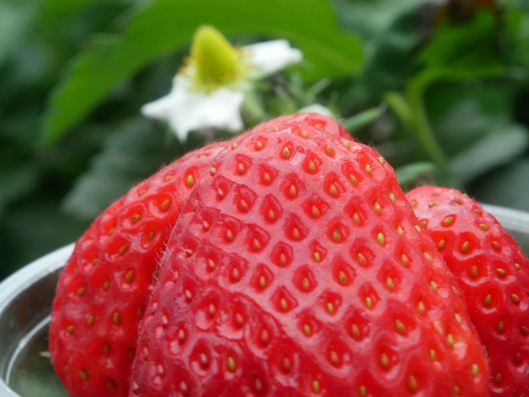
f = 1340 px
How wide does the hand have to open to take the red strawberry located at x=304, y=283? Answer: 3.2 cm
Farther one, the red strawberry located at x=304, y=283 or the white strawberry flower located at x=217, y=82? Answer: The white strawberry flower
